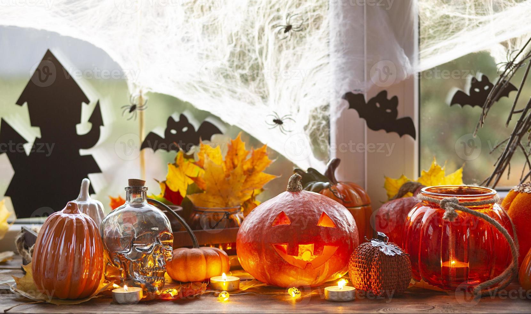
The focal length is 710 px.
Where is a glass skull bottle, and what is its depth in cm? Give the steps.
Location: (137, 241)
Opposite edges: (132, 179), (143, 289)
Span in pixels = sqrt((143 - 132)**2 + (289 - 179)**2) = 111 px
Physical span ~ 14.5 cm
Depth = focal length * physical span / span in pixels = 710 * 14.5 / 111 = 92.7 cm
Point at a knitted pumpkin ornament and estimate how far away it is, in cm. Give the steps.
Location: (379, 267)
Opposite edges: (352, 254), (410, 281)
Span in pixels = sqrt((410 - 352)**2 + (281 - 254)**2) = 64 px
Physical span ~ 8.2 cm
Depth = focal length * physical span / span in pixels = 710 * 8.2 / 64 = 91.0 cm
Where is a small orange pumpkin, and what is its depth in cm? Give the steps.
Location: (68, 255)
Opposite edges: (65, 297), (71, 202)
Span in pixels = sqrt((71 - 65)**2 + (297 - 202)**2) = 95 px
Physical span ~ 12.0 cm
Depth = focal length * physical span / span in pixels = 710 * 12.0 / 95 = 89.7 cm
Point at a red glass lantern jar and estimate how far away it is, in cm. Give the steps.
Location: (456, 239)
Opposite edges: (404, 241), (512, 235)
Span in pixels = sqrt((512 - 404)**2 + (241 - 235)**2) = 108 px
Physical span ~ 14.3 cm
Depth = focal length * physical span / span in pixels = 710 * 14.3 / 108 = 94.0 cm
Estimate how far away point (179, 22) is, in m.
1.177
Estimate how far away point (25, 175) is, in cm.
117.9
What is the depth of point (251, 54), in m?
1.195
